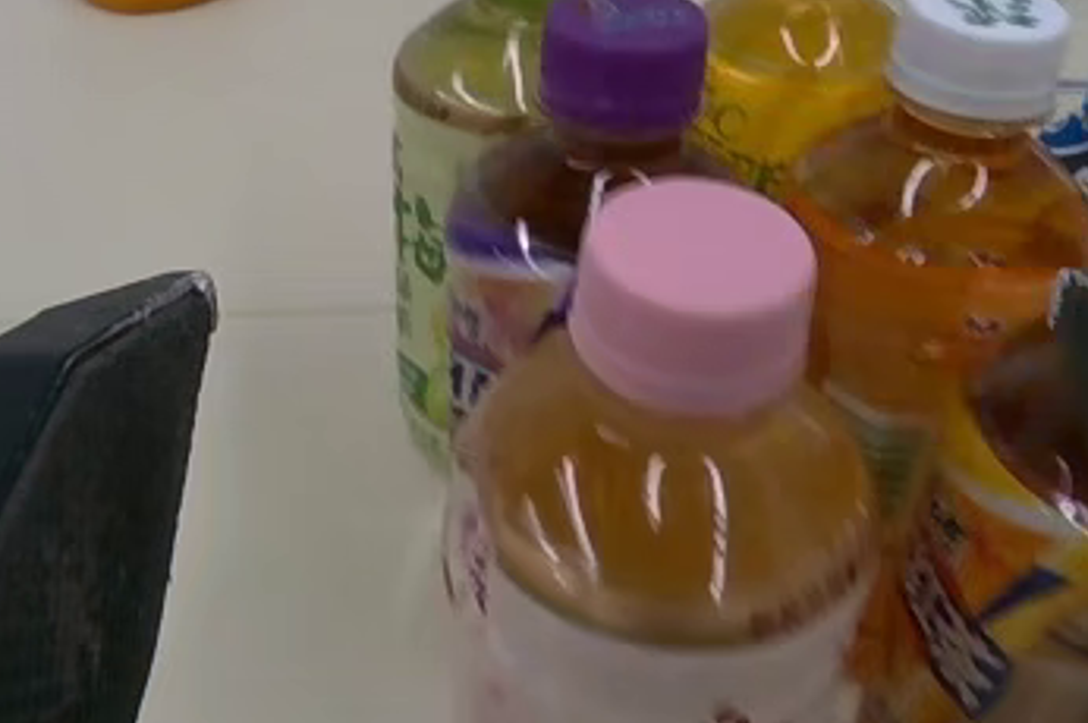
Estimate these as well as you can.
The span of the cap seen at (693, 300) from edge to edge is 0.03 m.
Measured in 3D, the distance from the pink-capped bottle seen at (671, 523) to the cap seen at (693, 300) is 0.03 m.
